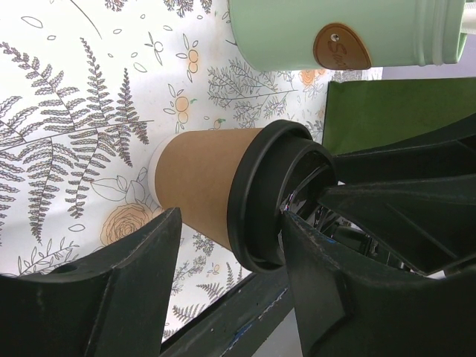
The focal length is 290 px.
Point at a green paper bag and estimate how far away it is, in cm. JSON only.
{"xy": [370, 114], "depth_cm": 38.7}
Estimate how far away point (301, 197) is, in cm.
16.5
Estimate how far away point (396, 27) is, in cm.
17.8
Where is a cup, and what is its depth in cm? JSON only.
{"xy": [232, 180], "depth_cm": 14.4}
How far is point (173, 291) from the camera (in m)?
0.25
